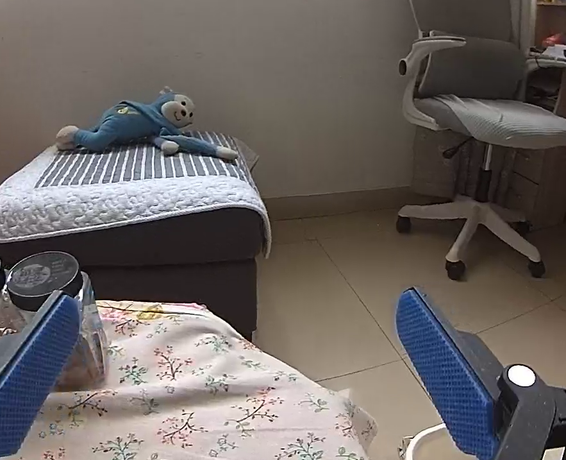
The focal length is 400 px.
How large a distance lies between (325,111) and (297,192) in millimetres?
311

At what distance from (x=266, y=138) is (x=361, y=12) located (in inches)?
22.19

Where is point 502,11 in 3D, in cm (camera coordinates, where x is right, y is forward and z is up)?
(86.1, 115.5, 77.9)

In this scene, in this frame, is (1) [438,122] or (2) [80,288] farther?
(1) [438,122]

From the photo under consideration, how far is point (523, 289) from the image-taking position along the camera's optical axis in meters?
1.070

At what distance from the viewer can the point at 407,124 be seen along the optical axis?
4.750 ft

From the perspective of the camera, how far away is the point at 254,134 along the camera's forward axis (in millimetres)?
1300

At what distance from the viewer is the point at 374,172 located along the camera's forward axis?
1.503 meters

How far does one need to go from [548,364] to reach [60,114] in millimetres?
1572

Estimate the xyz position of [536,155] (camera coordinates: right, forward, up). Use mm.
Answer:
(1005, 1305, 255)

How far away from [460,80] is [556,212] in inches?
30.82

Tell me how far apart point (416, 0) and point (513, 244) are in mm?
862

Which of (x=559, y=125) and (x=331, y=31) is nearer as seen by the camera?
(x=559, y=125)

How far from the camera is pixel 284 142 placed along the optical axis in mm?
1345

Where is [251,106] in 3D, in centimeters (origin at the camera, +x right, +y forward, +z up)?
(-10.0, 125.3, 40.5)

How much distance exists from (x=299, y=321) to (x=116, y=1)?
3.480 feet

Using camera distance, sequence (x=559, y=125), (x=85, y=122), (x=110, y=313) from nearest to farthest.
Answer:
(x=110, y=313)
(x=559, y=125)
(x=85, y=122)

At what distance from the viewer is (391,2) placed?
3.990 feet

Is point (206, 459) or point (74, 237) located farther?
point (74, 237)

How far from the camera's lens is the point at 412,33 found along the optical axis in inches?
50.55

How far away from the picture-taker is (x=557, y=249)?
1273 mm

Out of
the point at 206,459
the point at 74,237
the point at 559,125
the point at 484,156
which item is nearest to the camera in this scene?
the point at 206,459

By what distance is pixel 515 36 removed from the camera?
119.7 centimetres
